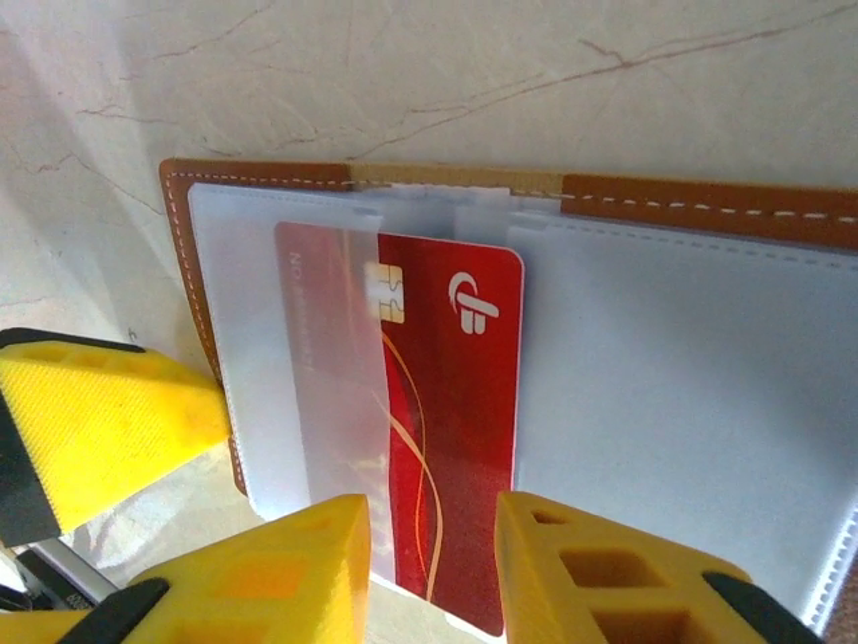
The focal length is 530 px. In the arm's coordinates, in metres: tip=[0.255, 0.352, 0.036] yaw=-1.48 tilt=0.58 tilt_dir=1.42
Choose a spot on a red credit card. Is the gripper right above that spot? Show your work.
Red credit card: at (449, 430)
Spot straight below the gripper: (467, 483)
Offset right in the image: about -0.004 m
Offset up in the image: about 0.011 m
Image right, in the arm's axes = (cos(yaw), sin(yaw)) = (cos(-1.48), sin(-1.48)) = (0.091, -0.996)
Image up, in the arm's axes = (-sin(yaw), cos(yaw)) = (0.996, 0.091)
Move = offset right * image right + offset up * image up = -0.004 * (0.091, -0.996) + 0.011 * (0.996, 0.091) = (0.011, 0.005) m
New position = tip + move = (0.255, 0.352) + (0.011, 0.005) = (0.266, 0.357) m
Distance to move = sqrt(0.011^2 + 0.005^2) = 0.012 m
Lined up (within 0.02 m)? 0.012 < 0.02, so yes
